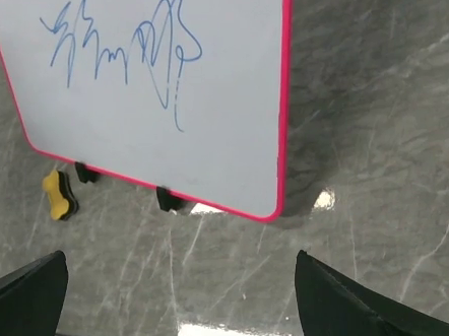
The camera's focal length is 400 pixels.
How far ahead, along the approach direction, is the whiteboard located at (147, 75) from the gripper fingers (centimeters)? approx. 27.2cm
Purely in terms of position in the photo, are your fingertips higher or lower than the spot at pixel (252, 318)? higher
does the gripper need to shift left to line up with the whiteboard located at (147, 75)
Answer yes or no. yes
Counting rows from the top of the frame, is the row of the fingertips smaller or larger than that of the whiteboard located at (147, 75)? larger
